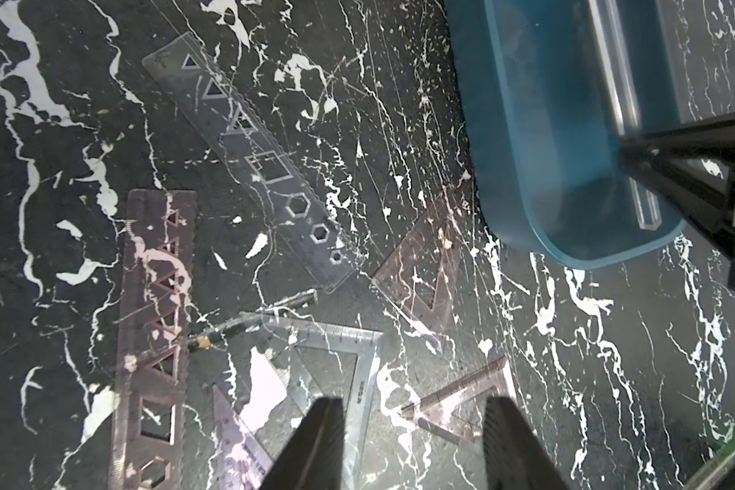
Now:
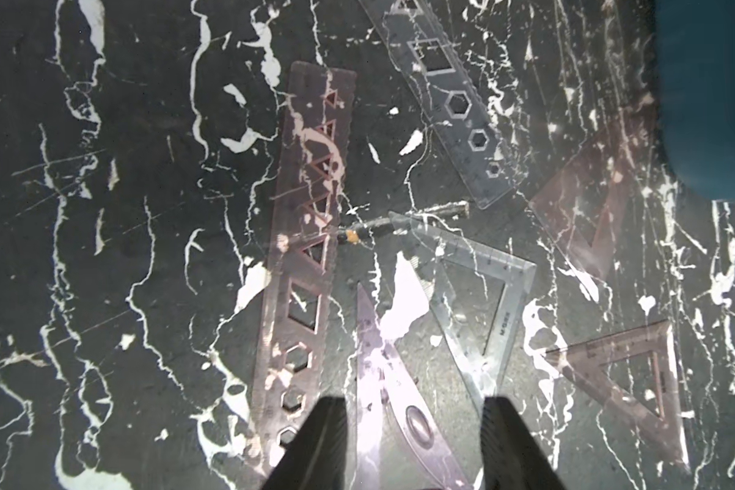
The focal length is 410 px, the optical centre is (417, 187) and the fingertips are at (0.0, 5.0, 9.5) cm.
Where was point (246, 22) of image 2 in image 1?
[78, 160]
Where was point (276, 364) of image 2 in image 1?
[130, 484]
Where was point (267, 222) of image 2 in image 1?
[112, 346]
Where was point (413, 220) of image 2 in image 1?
[265, 315]
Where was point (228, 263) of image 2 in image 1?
[72, 394]
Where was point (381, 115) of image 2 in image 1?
[225, 225]
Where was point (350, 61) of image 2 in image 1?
[190, 181]
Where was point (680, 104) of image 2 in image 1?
[485, 181]
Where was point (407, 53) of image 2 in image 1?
[246, 167]
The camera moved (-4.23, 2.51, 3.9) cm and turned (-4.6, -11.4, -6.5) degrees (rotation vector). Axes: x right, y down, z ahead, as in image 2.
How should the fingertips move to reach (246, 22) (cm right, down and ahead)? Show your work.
In image 1: (78, 160)
Lens distortion: small, but non-square pixels can throw off triangulation
Estimated depth ≈ 19.0 cm
Right of the camera ≈ -7.9 cm
Down from the camera ≈ -7.1 cm
From the fingertips = (right, down, depth) − fingertips = (-7.9, -7.1, 19.0) − (0.0, 5.0, 9.5) = (-7.9, -12.1, 9.5) cm
If I closed now, would that point be between the fingertips? no
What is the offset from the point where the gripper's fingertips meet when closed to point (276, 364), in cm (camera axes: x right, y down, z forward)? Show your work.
In image 1: (130, 484)
Lens distortion: small
Corrected for the turn = (130, 484) rotated by (4.6, 11.4, 6.5) degrees = (223, 384)
Disparity in x = 223 − 276 = -53 px
Pixels from centre = 223 − 417 = -194 px
Depth = (focal length × move right − pixels from centre × move ahead) ÷ disparity = (410 × (-4.23) − (-194) × 3.9) ÷ (-53) = (-1734.3 − (-756.6)) ÷ (-53) = -977.7 ÷ (-53) = 18.4 cm
Right of the camera ≈ -6.3 cm
Down from the camera ≈ 7.4 cm
From the fingertips = (right, down, depth) − fingertips = (-6.3, 7.4, 18.4) − (0.0, 5.0, 9.5) = (-6.3, 2.4, 8.9) cm
If I closed now, would that point be between the fingertips? no
